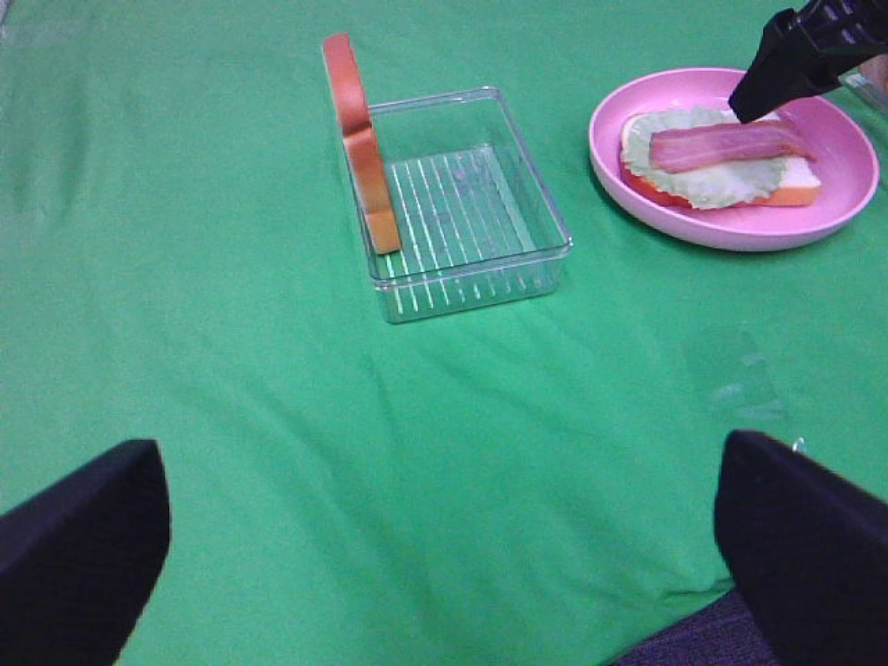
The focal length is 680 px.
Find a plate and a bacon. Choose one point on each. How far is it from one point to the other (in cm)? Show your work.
Plate: at (847, 163), depth ≈ 53.1 cm
Bacon: at (680, 151), depth ≈ 51.6 cm
Difference across the image ≈ 13.3 cm
Depth difference = 53.1 − 51.6 = 1.5 cm
Straight-line distance = √(difference across the image² + depth difference²) = √(13.3² + 1.5²) = 13.4 cm
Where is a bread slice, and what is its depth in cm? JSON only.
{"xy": [799, 186], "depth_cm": 49.8}
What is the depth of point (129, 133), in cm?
61.1
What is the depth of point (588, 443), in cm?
39.8
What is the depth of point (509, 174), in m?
0.55
